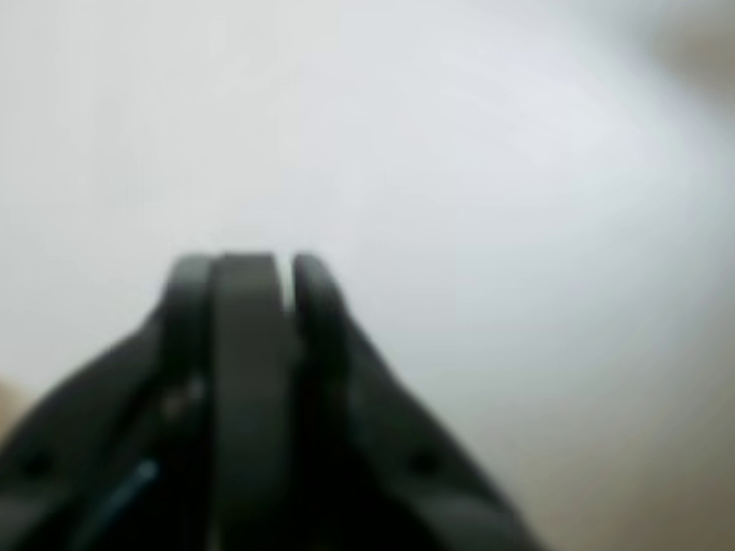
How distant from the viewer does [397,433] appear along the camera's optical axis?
3.56 inches

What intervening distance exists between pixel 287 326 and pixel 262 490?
0.069ft

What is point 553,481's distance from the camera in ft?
0.55

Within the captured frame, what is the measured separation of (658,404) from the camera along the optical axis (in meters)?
0.17

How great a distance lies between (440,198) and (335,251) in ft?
0.07

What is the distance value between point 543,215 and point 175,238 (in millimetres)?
62

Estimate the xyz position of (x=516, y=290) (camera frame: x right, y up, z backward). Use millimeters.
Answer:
(24, -3, -167)

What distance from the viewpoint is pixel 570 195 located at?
0.563 ft

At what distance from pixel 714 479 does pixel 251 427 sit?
0.362ft

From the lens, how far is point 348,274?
0.16 metres

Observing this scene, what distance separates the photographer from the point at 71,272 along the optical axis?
145 mm

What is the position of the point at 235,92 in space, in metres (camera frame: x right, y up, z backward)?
(-0.021, 0.028, -0.155)

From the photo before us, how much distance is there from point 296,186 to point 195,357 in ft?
0.20

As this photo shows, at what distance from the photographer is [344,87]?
0.16m

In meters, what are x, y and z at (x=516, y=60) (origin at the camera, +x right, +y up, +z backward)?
(0.024, 0.035, -0.170)

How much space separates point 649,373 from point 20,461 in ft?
0.39

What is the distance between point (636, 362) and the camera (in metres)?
0.17

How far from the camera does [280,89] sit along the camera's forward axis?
0.16 metres
